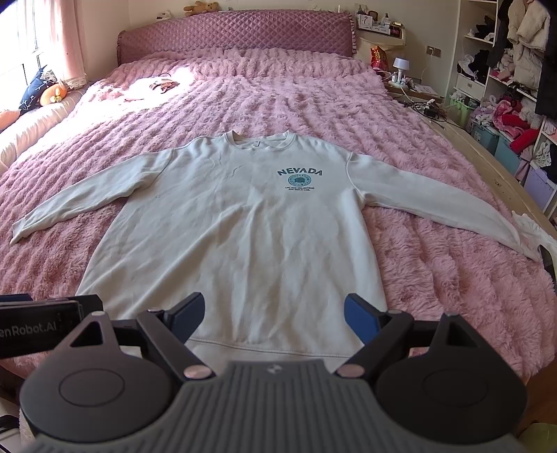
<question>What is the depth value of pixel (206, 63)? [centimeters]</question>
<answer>The z-distance from the camera to pixel (206, 63) is 149.5 centimeters.</answer>
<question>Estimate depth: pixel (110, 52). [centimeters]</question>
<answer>Pixel (110, 52) has a depth from the camera of 149.8 centimeters.</answer>
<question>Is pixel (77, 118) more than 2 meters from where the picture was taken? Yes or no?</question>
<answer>No</answer>
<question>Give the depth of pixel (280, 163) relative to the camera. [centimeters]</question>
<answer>The distance between the lens and pixel (280, 163) is 59.0 centimeters.</answer>
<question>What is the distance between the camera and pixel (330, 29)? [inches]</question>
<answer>Seen from the camera, pixel (330, 29) lies at a depth of 61.8 inches.</answer>
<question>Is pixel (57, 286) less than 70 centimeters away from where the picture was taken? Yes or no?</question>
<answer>Yes</answer>
